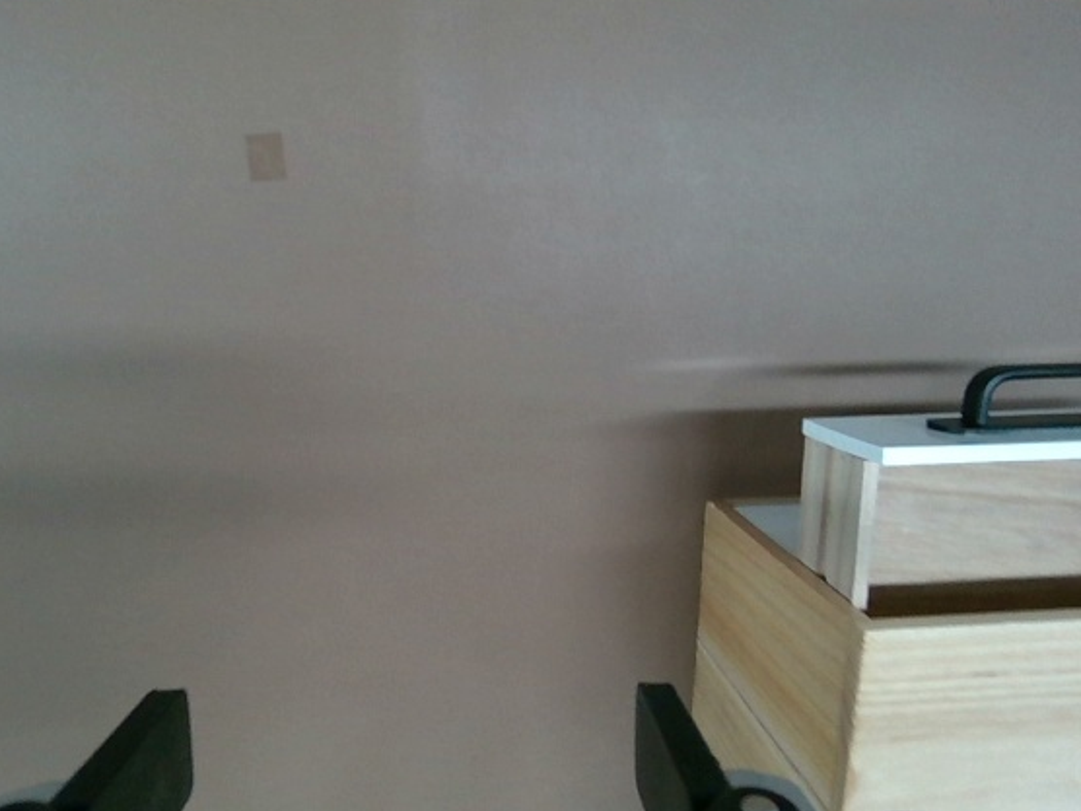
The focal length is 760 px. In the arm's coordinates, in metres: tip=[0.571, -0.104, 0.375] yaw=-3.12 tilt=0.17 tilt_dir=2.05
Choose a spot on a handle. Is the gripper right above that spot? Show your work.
Handle: pixel (978, 391)
Going straight down, the gripper lands at: (409, 378)
Error right in the image ≈ 0.303 m
Error up in the image ≈ 0.009 m
Image right, in the arm's axes = (cos(yaw), sin(yaw)) = (cos(-3.12), sin(-3.12)) = (-1.000, -0.022)
Image up, in the arm's axes = (-sin(yaw), cos(yaw)) = (0.022, -1.000)
Move = error right · image right + error up · image up = 0.303 · (-1.000, -0.022) + 0.009 · (0.022, -1.000) = (-0.303, -0.016) m
Target = tip + move = (0.571, -0.104) + (-0.303, -0.016) = (0.268, -0.120) m
Distance to move = √((-0.303)² + (-0.016)²) = 0.303 m
Lined up (within 0.02 m)? 0.303 ≥ 0.02, so no
